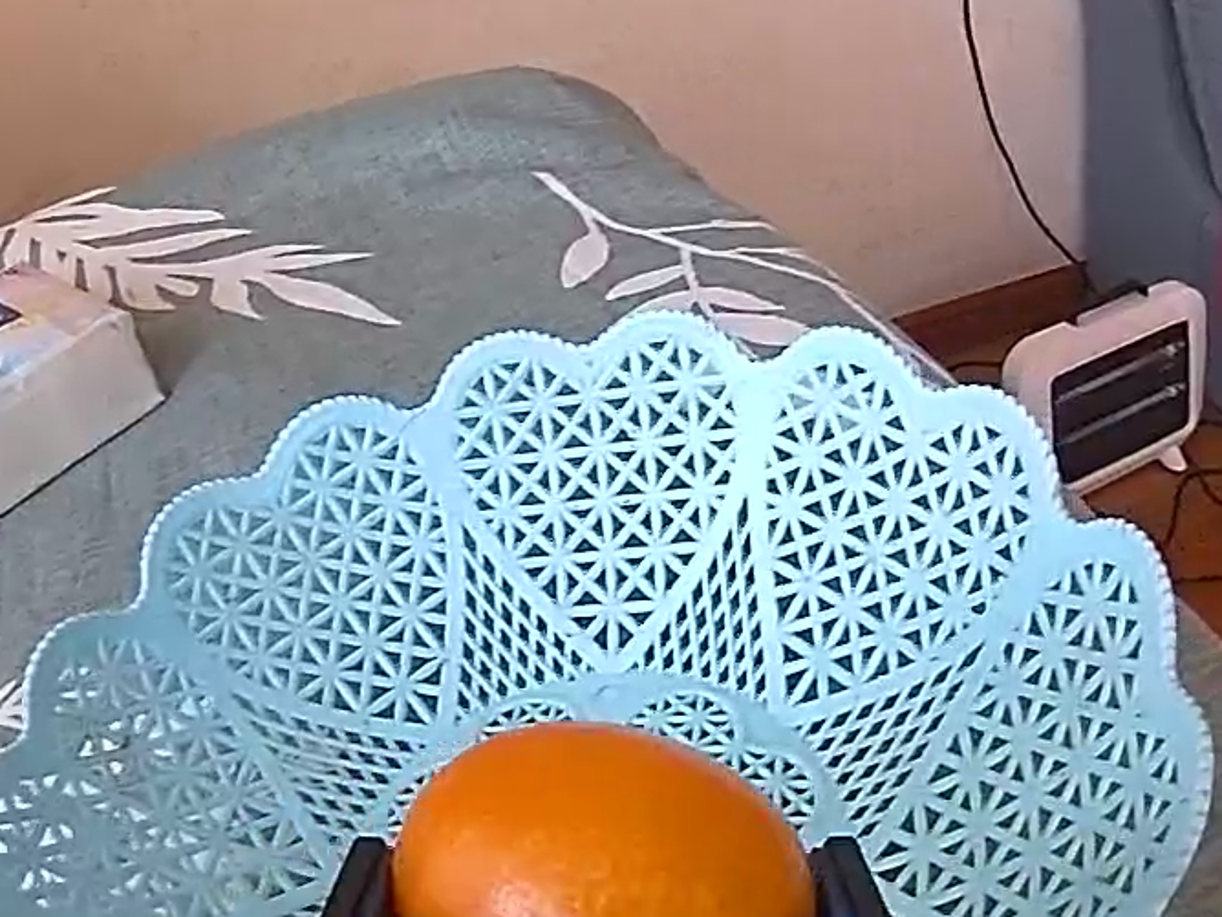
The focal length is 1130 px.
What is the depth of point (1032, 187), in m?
1.464
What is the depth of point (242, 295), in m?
0.432
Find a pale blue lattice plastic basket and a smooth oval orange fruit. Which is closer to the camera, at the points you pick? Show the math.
Pale blue lattice plastic basket: at (240, 709), depth ≈ 24.0 cm
Smooth oval orange fruit: at (602, 892), depth ≈ 10.0 cm
Depths: 10.0 < 24.0
Closer: smooth oval orange fruit
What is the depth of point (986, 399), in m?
0.194
